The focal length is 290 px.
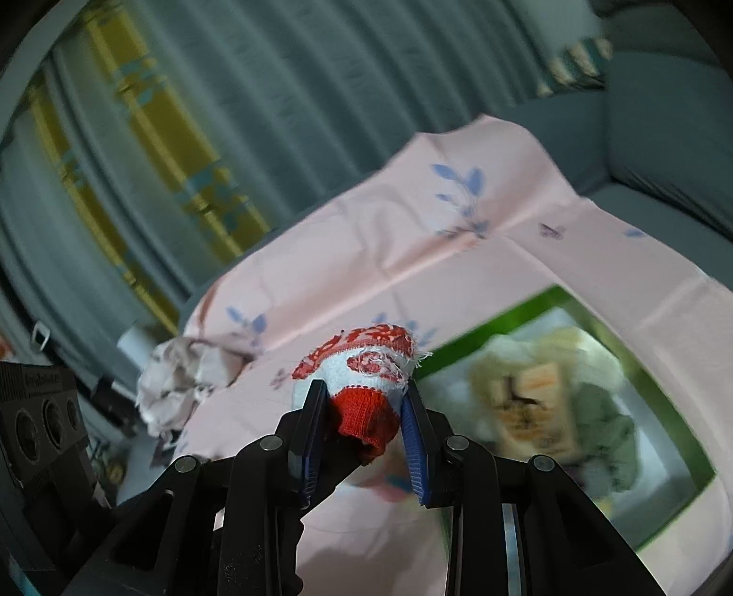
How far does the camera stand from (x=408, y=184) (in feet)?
1.891

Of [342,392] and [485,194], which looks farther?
[485,194]

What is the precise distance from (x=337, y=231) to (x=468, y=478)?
586 mm

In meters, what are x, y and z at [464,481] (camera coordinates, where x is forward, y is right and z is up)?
(0.060, 0.025, -0.046)

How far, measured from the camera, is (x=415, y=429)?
0.085 meters

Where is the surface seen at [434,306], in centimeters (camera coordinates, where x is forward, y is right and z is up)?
(46.4, 11.1, -1.4)

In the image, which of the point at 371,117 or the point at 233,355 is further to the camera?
the point at 371,117

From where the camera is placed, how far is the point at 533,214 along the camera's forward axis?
1.703ft

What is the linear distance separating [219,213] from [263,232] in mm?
188

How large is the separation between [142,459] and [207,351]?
165.9 cm

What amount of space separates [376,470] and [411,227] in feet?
1.568

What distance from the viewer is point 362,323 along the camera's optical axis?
0.547 meters

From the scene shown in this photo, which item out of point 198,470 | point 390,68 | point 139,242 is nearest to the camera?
point 198,470

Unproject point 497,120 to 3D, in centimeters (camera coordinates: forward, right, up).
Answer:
(54.5, 30.8, 42.2)

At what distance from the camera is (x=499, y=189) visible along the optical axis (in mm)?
519

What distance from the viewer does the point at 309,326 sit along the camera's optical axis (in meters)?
0.657

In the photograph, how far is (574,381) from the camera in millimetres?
198

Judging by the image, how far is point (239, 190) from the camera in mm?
952

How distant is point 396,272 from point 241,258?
1.405 feet

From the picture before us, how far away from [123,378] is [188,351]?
1175mm

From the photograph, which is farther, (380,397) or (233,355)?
(233,355)

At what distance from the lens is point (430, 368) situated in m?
0.310

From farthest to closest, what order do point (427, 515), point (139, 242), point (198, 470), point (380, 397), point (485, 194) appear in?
point (139, 242), point (485, 194), point (427, 515), point (380, 397), point (198, 470)
